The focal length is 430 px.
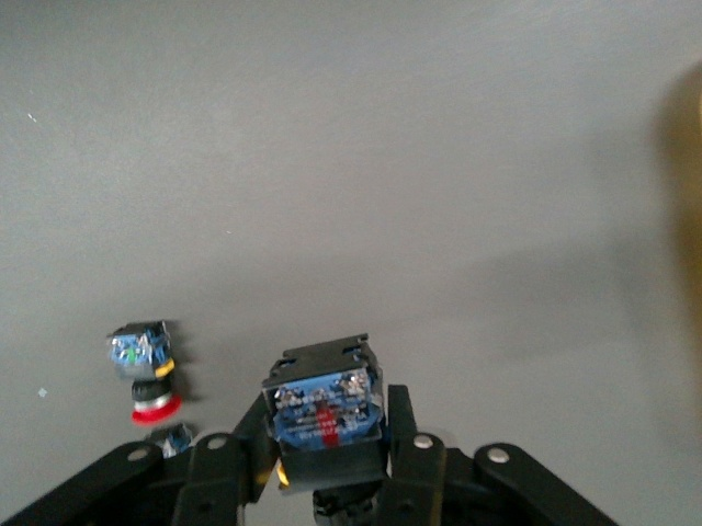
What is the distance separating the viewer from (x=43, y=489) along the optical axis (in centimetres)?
42.4

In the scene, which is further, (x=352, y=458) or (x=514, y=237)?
(x=514, y=237)

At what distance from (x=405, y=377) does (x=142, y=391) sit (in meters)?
0.215

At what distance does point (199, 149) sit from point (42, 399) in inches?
11.27

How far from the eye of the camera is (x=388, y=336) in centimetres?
33.8

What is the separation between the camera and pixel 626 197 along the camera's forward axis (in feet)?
0.952

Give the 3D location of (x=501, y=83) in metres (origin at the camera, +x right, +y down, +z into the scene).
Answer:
(0.097, -0.119, 0.277)

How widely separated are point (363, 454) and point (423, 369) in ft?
0.724

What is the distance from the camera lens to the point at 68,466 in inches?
16.22

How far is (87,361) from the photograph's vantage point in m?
0.373

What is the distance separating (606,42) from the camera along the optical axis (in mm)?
264

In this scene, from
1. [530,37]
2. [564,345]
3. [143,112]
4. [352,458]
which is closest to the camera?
[352,458]

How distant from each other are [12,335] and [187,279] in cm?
17.8

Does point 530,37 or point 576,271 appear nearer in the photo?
point 530,37

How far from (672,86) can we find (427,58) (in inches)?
6.15

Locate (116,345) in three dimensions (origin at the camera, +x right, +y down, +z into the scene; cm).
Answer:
(-18.7, 6.4, 33.2)

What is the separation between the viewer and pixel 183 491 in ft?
0.304

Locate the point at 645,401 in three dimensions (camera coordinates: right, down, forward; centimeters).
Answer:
(23.2, 10.9, 33.5)

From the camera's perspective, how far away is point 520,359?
33.4cm

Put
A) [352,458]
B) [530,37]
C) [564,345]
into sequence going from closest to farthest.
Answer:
1. [352,458]
2. [530,37]
3. [564,345]

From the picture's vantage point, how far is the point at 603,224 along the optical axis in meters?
0.297

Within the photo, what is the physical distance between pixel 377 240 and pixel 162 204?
0.545 ft
